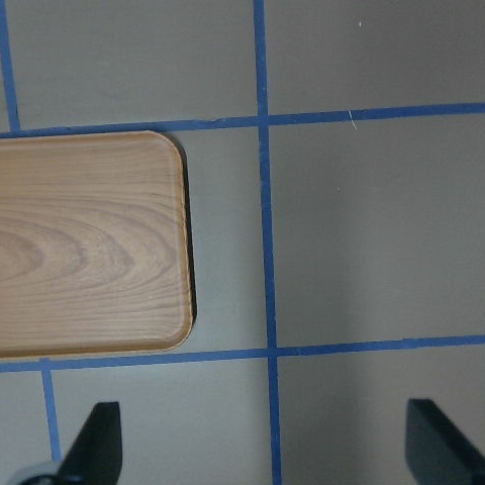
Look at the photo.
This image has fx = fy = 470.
[request] How far ahead of the fingertips is the tray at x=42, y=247, measured along the gripper's pointing direction, in millimetres?
[reply] 322
[request] Sideways, where's the tray compared to the fingertips, in millimetres?
[reply] left: 200
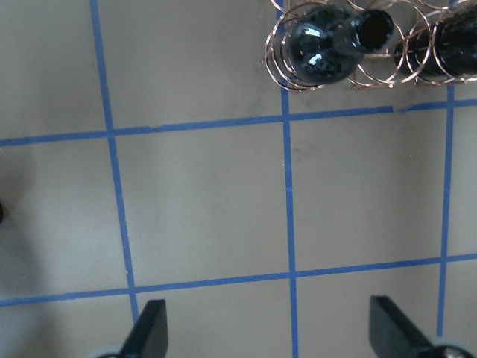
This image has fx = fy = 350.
[request] How far ahead of the fingertips is the bottle at x=326, y=42, measured along the gripper's pointing direction, in millimetres?
[reply] 149
[request] Sideways, where's the bottle at x=326, y=42 compared to the fingertips, in millimetres?
[reply] right: 60
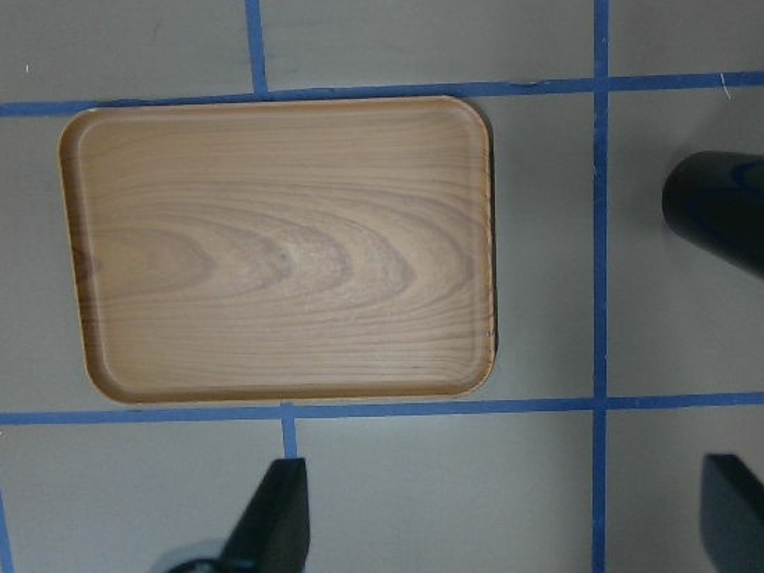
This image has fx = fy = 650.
[request] How far ahead of the fingertips is the tray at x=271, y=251, measured along the gripper's pointing direction, in millimetres?
[reply] 327
[request] Sideways, where's the tray compared to the fingertips, in millimetres?
[reply] left: 149
